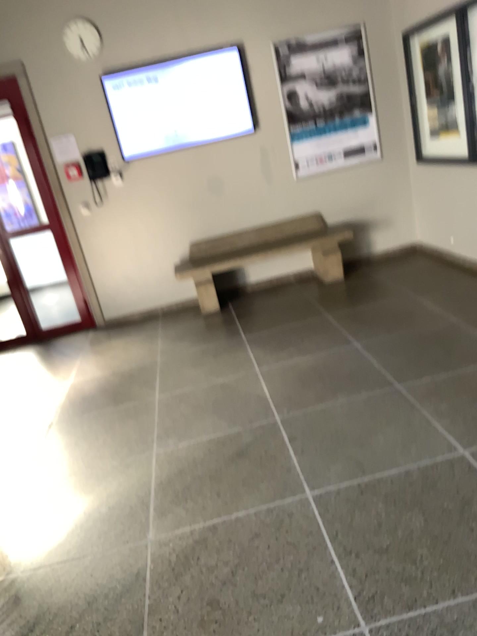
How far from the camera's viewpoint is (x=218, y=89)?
4852mm

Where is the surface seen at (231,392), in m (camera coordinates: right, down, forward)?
(-0.05, 0.47, 3.27)

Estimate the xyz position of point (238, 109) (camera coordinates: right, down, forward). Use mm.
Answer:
(-8, -1917, 4957)

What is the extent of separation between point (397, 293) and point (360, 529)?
8.71 ft

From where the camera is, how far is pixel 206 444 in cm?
278

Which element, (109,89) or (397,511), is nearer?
(397,511)

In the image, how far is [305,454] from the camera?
2500 mm

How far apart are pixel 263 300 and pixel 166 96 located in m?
2.02

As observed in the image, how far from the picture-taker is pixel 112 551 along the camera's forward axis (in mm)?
2186

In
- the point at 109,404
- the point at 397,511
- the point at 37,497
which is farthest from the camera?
the point at 109,404

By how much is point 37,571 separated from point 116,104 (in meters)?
3.88

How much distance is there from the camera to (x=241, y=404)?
10.2ft

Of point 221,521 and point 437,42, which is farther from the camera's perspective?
point 437,42

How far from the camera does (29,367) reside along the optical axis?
4629 mm

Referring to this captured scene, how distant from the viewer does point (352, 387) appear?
3000 mm

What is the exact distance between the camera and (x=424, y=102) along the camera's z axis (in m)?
4.54

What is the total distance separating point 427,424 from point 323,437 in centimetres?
49

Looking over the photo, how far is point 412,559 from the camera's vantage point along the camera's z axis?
1.81 meters

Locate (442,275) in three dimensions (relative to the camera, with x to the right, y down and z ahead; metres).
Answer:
(1.71, -0.34, 4.52)

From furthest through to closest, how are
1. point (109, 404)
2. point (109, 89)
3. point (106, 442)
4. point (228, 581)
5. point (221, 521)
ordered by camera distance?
point (109, 89) → point (109, 404) → point (106, 442) → point (221, 521) → point (228, 581)

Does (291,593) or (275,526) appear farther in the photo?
(275,526)

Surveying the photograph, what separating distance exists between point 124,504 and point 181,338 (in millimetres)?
2131

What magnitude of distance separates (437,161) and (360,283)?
1.21 meters
